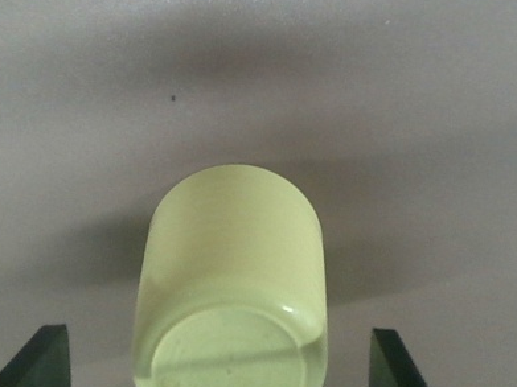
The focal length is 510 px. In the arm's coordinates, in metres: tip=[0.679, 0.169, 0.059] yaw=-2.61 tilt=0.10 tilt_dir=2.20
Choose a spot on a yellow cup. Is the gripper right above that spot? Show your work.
Yellow cup: pixel (230, 316)
Spot straight below the gripper: (224, 339)
Error right in the picture ≈ 0.002 m
Error up in the picture ≈ 0.022 m
Picture right, in the arm's axes = (cos(yaw), sin(yaw)) = (cos(-2.61), sin(-2.61)) = (-0.862, -0.507)
Picture up, in the arm's axes = (-sin(yaw), cos(yaw)) = (0.507, -0.862)
Move = error right × picture right + error up × picture up = 0.002 × (-0.862, -0.507) + 0.022 × (0.507, -0.862) = (0.009, -0.020) m
Goal = tip + move = (0.679, 0.169) + (0.009, -0.020) = (0.688, 0.149) m
Distance to move = √(0.009² + (-0.020)²) = 0.022 m
Lined up (within 0.02 m)? 0.022 ≥ 0.02, so no
